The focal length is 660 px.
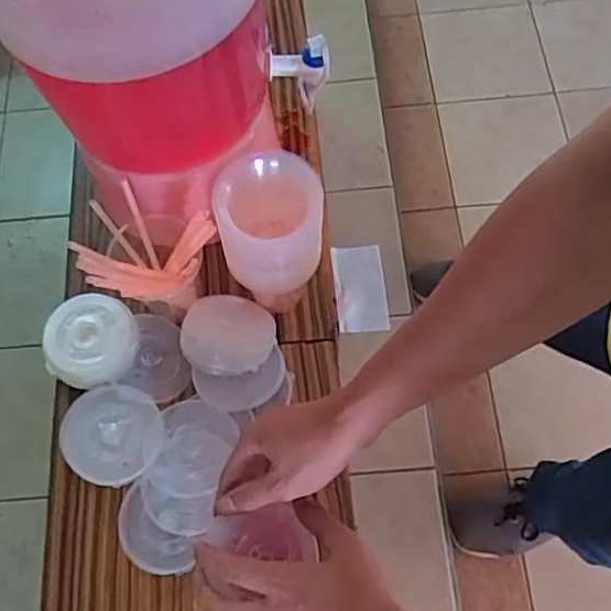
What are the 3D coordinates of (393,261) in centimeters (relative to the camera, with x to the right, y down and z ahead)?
(18.4, -9.6, 139.4)

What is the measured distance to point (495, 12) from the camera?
169.7 cm

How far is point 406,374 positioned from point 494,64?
1.410 metres

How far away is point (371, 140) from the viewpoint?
4.954 feet

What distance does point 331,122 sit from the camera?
1475mm

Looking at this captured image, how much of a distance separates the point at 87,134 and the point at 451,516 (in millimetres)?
955

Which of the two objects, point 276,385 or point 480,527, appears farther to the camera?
point 480,527

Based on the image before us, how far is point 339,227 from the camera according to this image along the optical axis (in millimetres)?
1400

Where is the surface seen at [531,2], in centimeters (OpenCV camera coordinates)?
(58.9, -79.7, 171.2)

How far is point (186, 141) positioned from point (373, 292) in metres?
0.733

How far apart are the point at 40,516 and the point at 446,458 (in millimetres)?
774

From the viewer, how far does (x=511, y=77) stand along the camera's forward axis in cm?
163.7

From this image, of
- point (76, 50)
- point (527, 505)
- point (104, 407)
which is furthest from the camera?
point (527, 505)

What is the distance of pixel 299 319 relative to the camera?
2.304 ft

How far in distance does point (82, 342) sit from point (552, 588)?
0.992 m

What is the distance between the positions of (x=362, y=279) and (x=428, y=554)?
0.526 metres

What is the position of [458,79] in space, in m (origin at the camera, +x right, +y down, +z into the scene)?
(0.380, -0.567, 1.636)

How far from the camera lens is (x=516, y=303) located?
0.422 metres

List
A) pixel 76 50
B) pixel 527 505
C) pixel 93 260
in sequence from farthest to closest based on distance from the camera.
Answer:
pixel 527 505, pixel 93 260, pixel 76 50

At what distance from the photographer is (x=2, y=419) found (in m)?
1.252

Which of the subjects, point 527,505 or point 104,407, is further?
point 527,505

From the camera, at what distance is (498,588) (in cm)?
124.8

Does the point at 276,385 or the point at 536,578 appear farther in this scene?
the point at 536,578
